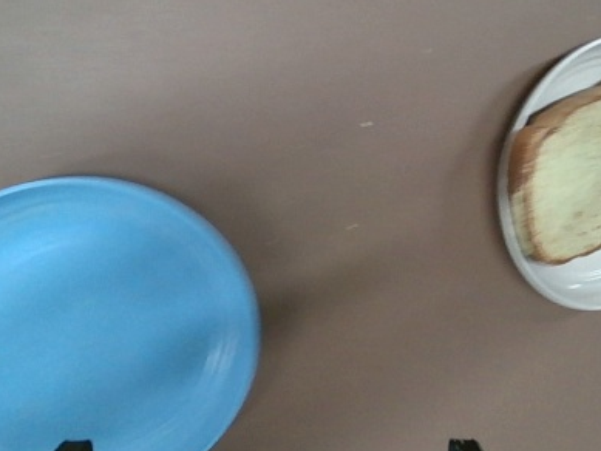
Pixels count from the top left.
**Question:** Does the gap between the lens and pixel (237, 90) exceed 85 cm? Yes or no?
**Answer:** No

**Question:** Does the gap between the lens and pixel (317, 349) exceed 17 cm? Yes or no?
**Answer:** Yes

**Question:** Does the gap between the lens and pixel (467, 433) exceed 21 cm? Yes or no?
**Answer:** Yes

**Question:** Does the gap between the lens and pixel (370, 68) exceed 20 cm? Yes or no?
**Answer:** Yes

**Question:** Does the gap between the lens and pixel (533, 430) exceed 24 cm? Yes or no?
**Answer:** Yes

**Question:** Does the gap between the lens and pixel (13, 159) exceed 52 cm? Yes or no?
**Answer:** No

